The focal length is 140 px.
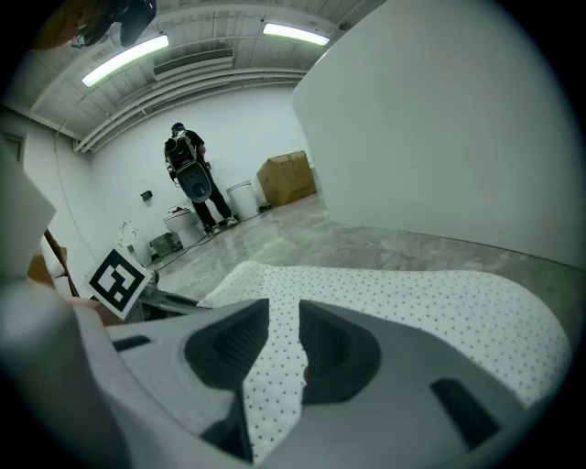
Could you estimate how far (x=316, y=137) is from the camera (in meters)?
0.45

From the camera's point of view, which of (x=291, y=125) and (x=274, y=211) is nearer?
(x=274, y=211)

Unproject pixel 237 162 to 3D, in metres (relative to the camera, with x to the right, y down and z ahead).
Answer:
(-0.883, -1.254, 2.198)

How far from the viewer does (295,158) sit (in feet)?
5.72

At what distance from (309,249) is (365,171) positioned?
0.29 metres

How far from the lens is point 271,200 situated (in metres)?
2.19

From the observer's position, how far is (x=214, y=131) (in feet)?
6.33

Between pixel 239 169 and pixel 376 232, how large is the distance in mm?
2449

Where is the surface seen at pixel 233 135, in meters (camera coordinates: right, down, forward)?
(-0.962, -1.766, 2.074)

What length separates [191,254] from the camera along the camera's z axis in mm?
1017

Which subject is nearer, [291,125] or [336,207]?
[336,207]

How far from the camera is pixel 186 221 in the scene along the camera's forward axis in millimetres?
1445

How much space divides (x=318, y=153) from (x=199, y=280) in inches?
26.98

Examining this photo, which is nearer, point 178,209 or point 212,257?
point 212,257

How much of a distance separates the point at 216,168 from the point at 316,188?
1.70 meters

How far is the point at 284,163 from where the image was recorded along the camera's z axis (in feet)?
5.58

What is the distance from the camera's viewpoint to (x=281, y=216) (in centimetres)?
110.8

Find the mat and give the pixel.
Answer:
[412, 307]
